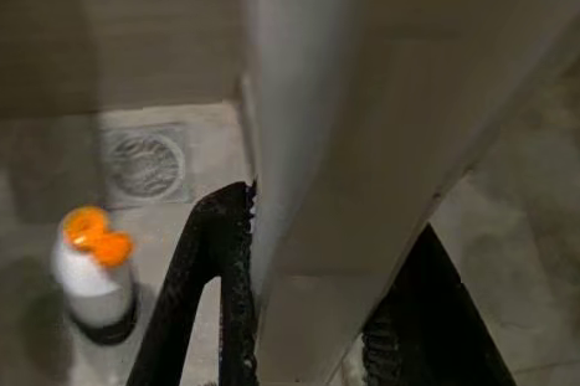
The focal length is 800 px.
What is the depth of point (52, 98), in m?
0.87
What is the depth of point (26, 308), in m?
0.82
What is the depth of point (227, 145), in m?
0.90
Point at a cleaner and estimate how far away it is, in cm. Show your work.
Pixel: (92, 251)
Endpoints: (56, 278), (133, 273)
Apparent size = sqrt((133 - 56)^2 + (278 - 273)^2) = 77 px
Real size: about 5.7 cm
Distance = focal length * real size / apparent size = 800 * 5.7 / 77 = 59.2 cm
